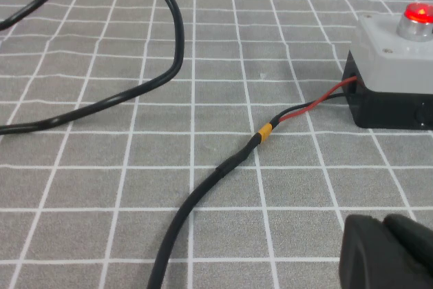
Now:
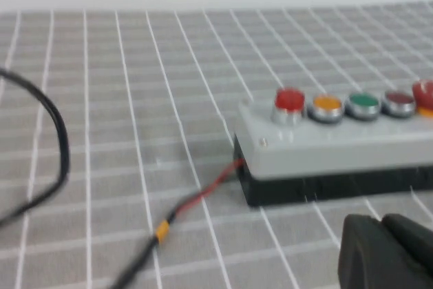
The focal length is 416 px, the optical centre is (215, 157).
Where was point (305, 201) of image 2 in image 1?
[421, 128]
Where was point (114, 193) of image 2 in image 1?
[218, 98]
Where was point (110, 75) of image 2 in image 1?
[218, 0]
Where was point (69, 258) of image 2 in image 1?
[173, 144]
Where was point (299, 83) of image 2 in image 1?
hidden
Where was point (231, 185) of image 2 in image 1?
[338, 106]
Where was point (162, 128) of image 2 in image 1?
[267, 49]
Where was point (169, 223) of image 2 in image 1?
[272, 126]
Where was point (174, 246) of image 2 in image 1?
[275, 149]
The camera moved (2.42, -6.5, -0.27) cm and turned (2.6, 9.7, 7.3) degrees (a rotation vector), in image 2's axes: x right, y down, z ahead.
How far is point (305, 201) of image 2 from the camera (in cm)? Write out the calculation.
Same point in image 1: (421, 128)
Lens distortion: small
Without the rotation = (421, 128) rotated by (-2.6, -9.7, -7.3) degrees = (335, 128)
Disparity in y = 128 - 201 = -73 px
Pixels from centre = 128 - 157 = -29 px
Depth = (focal length × move down - pixels from centre × move ahead) / disparity = (416 × (-6.5) - (-29) × (-0.27)) / (-73) = (-2704 - 7.83) / (-73) = -2711.83 / (-73) = 37.1 cm
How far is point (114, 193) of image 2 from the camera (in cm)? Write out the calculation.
Same point in image 1: (218, 98)
Lens distortion: small
Without the rotation = (218, 98) rotated by (-2.6, -9.7, -7.3) degrees = (141, 121)
Disparity in y = 121 - 193 = -72 px
Pixels from centre = 121 - 157 = -36 px
Depth = (focal length × move down - pixels from centre × move ahead) / disparity = (416 × (-6.5) - (-36) × (-0.27)) / (-72) = (-2704 - 9.72) / (-72) = -2713.72 / (-72) = 37.7 cm
